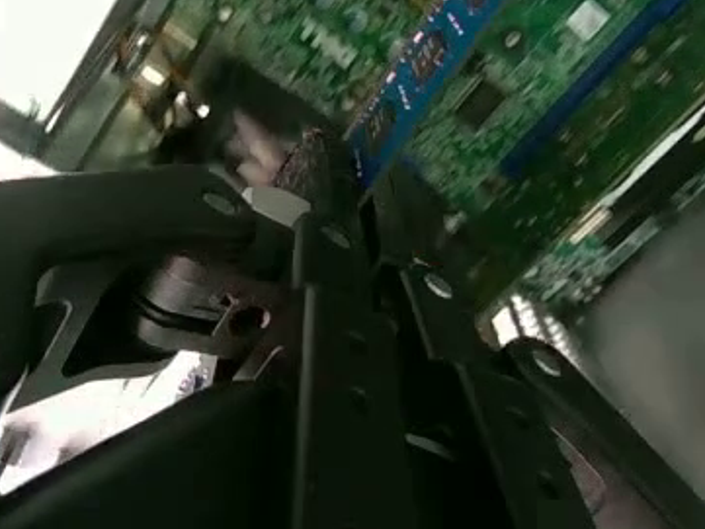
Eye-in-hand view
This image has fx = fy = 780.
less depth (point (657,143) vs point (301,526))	point (301,526)
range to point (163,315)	11.1 cm
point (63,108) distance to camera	19.1 cm
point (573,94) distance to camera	33.4 cm
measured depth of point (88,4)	17.3 cm
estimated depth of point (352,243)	12.8 cm
